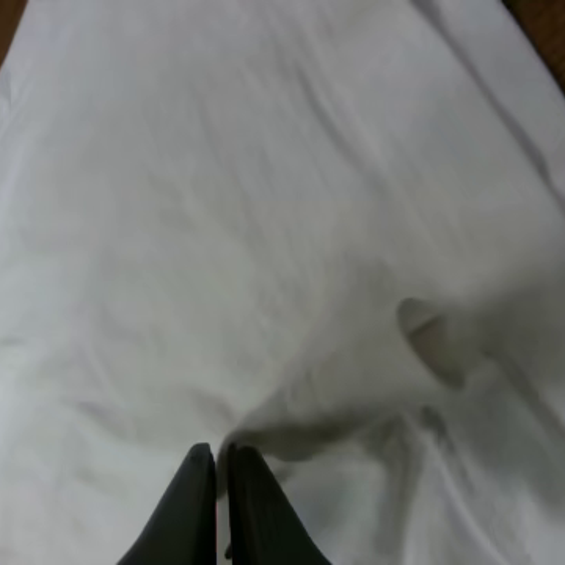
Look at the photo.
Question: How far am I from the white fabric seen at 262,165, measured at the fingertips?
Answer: 8.0 centimetres

